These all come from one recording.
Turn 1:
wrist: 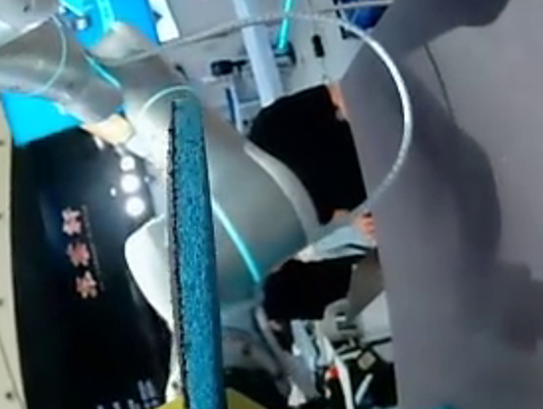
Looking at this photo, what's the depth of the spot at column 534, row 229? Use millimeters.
358 mm
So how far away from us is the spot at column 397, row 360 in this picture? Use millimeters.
895 mm
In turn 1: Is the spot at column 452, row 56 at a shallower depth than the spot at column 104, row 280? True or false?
True
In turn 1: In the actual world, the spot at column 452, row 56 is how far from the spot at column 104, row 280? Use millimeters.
5466 mm
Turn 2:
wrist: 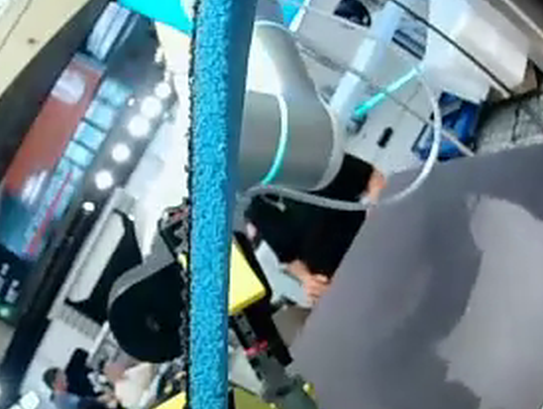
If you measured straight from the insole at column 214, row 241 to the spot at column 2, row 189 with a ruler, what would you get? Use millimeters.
6586 mm
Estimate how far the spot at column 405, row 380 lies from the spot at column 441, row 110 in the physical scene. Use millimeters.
2380 mm
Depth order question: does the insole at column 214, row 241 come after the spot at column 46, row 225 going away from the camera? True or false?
False
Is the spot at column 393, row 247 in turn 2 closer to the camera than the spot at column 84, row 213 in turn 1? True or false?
True
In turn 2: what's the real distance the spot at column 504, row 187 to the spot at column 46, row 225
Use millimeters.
6164 mm
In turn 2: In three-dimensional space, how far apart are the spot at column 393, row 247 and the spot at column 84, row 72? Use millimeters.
6082 mm
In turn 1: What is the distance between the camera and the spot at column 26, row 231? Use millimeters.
4986 mm
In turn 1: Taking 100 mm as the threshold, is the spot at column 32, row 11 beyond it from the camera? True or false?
True
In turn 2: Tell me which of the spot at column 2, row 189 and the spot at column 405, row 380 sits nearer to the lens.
The spot at column 405, row 380
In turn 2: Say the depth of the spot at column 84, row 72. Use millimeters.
5653 mm
